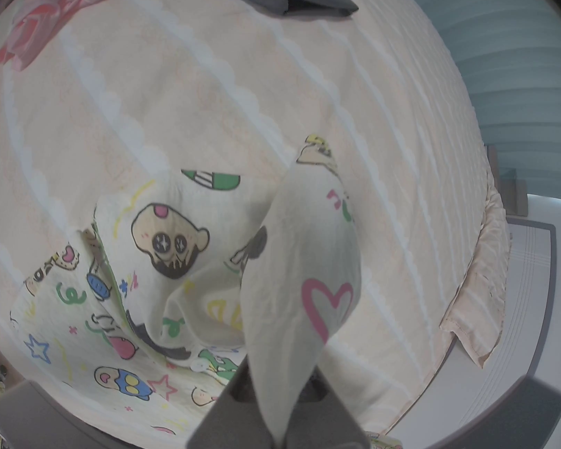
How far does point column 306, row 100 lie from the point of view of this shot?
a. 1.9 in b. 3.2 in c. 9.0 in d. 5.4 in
d
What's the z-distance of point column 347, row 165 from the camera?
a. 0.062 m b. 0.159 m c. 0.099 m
b
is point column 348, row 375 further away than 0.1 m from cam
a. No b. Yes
b
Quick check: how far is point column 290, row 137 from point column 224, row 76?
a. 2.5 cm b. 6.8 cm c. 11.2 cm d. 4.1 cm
b
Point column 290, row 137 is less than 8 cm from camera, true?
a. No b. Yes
a
